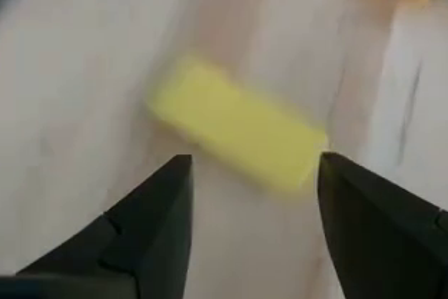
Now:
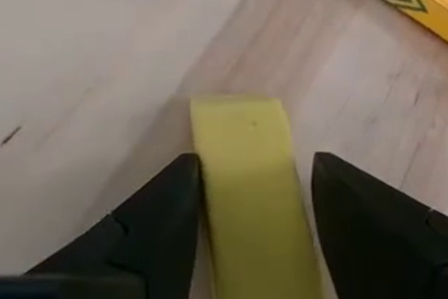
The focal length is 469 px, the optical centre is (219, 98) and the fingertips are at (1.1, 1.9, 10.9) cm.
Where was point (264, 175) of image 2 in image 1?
[232, 129]
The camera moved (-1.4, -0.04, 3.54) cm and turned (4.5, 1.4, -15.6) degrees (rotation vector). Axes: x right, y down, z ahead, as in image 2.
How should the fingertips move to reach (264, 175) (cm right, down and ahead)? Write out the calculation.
Match in image 1: (232, 129)
Lens distortion: small
With the camera's turn undone = (232, 129) rotated by (-4.5, -1.4, 15.6) degrees = (207, 167)
Parallax in x = 207 - 264 = -57 px
Pixels from centre = 207 - 219 = -12 px
Depth = (focal length * move right - pixels from centre * move ahead) / parallax = (469 * (-1.4) - (-12) * 3.54) / (-57) = (-656.6 - (-42.48)) / (-57) = -614.12 / (-57) = 10.8 cm
Right of the camera = (x - centre x) * depth / focal length = (264 - 219) * 10.8 / 469 = 1.0 cm
Down from the camera = (y - centre y) * depth / focal length = (175 - 98) * 10.8 / 469 = 1.8 cm
From the fingertips = (right, down, depth) - fingertips = (1.0, 1.8, 10.8) - (1.1, 1.9, 10.9) = (-0.1, -0.1, -0.1) cm
Between the fingers? yes
